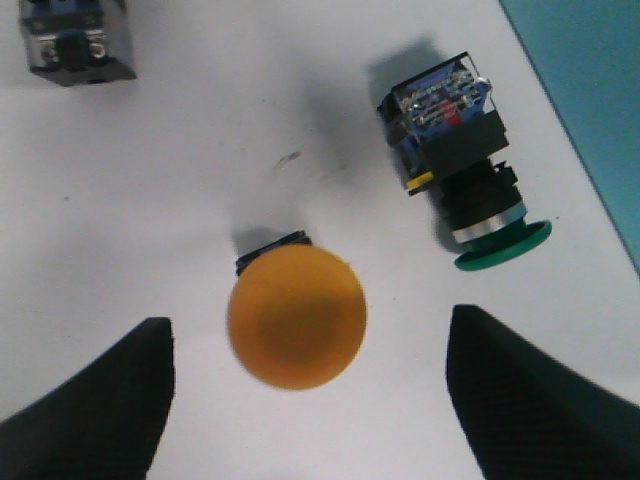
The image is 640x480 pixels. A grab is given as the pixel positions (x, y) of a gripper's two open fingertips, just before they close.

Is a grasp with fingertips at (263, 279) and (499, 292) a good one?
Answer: No

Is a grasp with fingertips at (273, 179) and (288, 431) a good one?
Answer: Yes

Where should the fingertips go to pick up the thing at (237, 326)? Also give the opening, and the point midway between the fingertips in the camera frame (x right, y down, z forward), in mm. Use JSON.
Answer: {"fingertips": [[203, 321], [384, 285]], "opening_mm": 61, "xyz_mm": [-8, 28, 161]}

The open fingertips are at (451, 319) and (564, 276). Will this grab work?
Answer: No

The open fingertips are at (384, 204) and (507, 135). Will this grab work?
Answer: Yes

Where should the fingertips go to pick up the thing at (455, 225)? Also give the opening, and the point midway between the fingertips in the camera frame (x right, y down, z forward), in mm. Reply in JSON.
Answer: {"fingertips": [[407, 70], [488, 270]], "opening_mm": 90, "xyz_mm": [53, -20, 205]}

